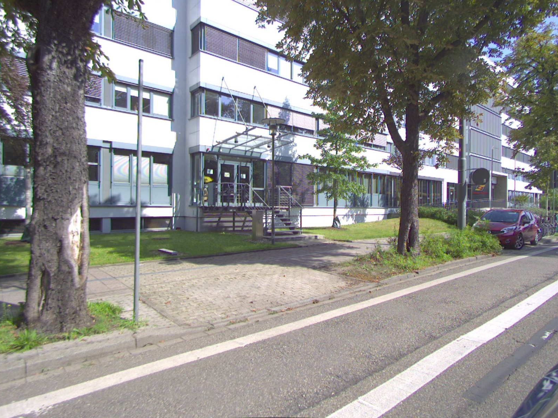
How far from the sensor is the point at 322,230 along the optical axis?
56.3ft

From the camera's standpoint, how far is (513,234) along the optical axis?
42.8 feet

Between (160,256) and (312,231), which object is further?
(312,231)

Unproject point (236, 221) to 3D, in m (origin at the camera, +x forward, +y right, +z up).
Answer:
(18.31, -2.27, -0.64)

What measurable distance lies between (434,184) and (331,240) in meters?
26.1

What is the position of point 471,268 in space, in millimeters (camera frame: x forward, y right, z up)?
(8466, 4675, -1399)

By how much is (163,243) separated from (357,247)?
667 cm

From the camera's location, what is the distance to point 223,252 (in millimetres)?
10379

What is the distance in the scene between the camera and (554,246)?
13.6 m

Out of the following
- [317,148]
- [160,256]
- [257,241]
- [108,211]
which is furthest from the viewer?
[317,148]

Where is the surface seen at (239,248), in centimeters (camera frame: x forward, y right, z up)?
(1096, -127, -120)

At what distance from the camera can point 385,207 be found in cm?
2739

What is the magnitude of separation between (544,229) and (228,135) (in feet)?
52.8

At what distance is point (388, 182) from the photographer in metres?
27.6

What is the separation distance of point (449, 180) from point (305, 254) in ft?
111

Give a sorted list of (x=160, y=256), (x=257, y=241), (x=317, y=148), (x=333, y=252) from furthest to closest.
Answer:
(x=317, y=148) > (x=257, y=241) > (x=333, y=252) > (x=160, y=256)

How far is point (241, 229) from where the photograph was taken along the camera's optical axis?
17611 mm

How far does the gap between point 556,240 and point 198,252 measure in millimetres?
16425

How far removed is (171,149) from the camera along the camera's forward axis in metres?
17.5

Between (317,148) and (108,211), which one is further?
(317,148)

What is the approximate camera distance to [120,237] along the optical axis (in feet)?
44.0

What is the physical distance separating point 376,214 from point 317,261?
18.6m

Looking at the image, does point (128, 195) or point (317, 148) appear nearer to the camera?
point (128, 195)
